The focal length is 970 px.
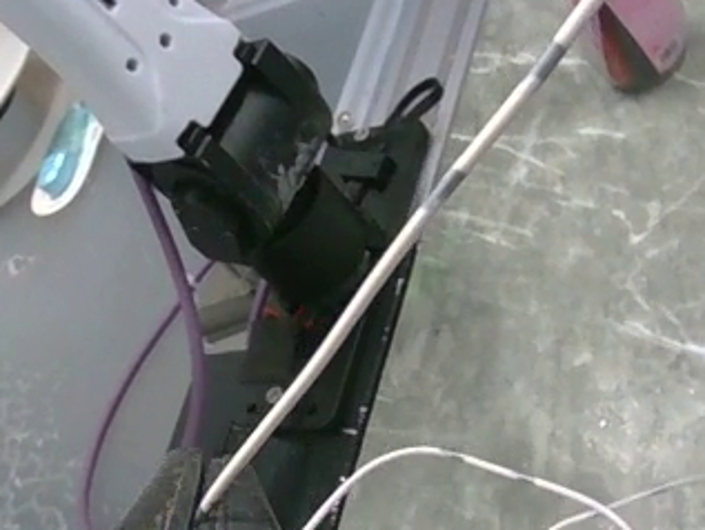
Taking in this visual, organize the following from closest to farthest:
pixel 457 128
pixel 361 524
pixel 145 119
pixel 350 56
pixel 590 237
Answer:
pixel 145 119 < pixel 361 524 < pixel 590 237 < pixel 457 128 < pixel 350 56

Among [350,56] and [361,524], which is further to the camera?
[350,56]

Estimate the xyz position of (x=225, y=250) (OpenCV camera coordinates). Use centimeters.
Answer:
(-6.4, -0.7, 47.8)

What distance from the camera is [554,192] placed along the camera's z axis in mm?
505

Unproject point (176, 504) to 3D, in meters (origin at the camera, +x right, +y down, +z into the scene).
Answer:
(-0.021, 0.029, 0.114)

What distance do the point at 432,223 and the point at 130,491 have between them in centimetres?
22.8

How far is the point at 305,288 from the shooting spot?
1.689ft

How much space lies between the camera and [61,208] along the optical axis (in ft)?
2.515

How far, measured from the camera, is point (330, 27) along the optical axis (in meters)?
0.701

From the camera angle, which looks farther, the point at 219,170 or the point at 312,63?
the point at 312,63

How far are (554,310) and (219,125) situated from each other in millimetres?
177

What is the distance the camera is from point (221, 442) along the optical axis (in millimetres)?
522

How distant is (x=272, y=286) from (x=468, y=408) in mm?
130

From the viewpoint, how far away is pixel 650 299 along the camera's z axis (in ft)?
1.443

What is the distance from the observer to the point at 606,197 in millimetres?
486

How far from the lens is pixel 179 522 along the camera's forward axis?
0.107m

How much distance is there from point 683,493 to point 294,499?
185 mm

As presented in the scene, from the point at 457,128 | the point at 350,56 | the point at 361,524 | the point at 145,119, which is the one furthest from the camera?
the point at 350,56

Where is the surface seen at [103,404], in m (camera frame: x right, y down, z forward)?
(-0.159, 0.088, 0.597)

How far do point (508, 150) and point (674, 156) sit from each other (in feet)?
0.305

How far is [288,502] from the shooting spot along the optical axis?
47.6cm

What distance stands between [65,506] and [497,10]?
400mm
